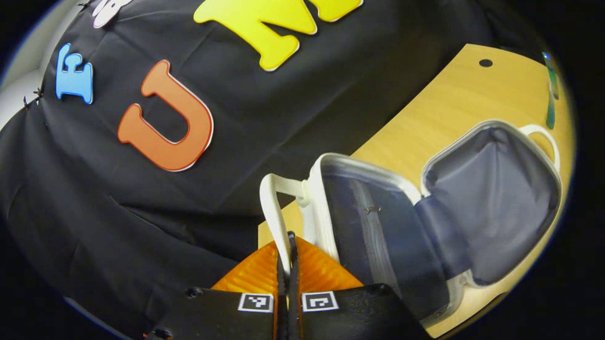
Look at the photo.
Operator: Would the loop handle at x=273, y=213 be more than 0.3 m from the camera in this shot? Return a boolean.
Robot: false
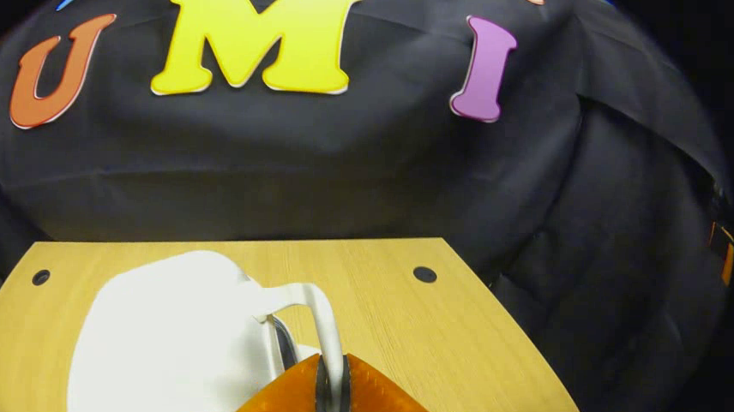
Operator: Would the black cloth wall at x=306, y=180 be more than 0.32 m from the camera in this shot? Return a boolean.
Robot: true
